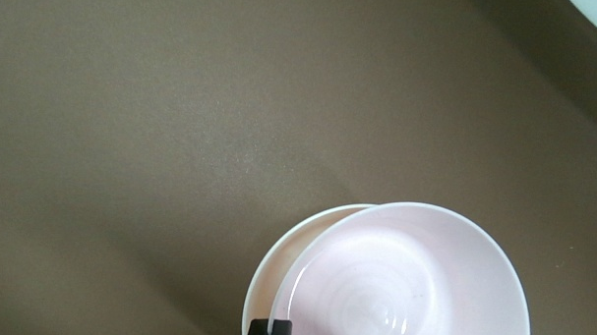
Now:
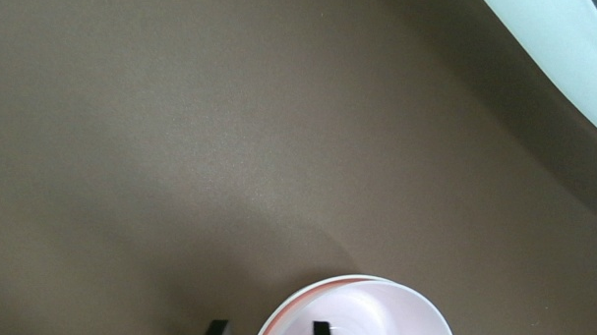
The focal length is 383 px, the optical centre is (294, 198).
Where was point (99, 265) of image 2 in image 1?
[86, 210]
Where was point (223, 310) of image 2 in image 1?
[221, 256]
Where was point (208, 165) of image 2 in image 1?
[199, 99]
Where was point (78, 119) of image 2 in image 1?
[54, 52]
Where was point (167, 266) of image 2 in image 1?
[159, 209]
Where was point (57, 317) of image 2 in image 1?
[43, 267]
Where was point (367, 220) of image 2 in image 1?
[373, 155]
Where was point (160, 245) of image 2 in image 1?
[150, 186]
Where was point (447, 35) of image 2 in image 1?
out of view
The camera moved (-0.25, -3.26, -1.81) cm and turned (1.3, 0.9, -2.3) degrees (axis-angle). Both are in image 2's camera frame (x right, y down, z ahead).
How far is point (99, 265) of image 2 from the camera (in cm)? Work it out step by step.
In image 1: (86, 210)
Lens distortion: small
Without the rotation = (86, 210) rotated by (-1.3, -0.9, 2.3) degrees = (77, 210)
Shift in y = 210 - 265 = -55 px
Pixels from centre = 210 - 198 = 12 px
Depth = (focal length × move down - pixels from centre × move ahead) / shift = (383 × (-3.26) - 12 × (-1.81)) / (-55) = (-1248.58 - (-21.72)) / (-55) = -1226.86 / (-55) = 22.3 cm
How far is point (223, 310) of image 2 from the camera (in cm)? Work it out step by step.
In image 1: (221, 256)
Lens distortion: small
Without the rotation = (221, 256) rotated by (-1.3, -0.9, 2.3) degrees = (212, 262)
Shift in y = 262 - 310 = -48 px
Pixels from centre = 262 - 198 = 64 px
Depth = (focal length × move down - pixels from centre × move ahead) / shift = (383 × (-3.26) - 64 × (-1.81)) / (-48) = (-1248.58 - (-115.84)) / (-48) = -1132.74 / (-48) = 23.6 cm
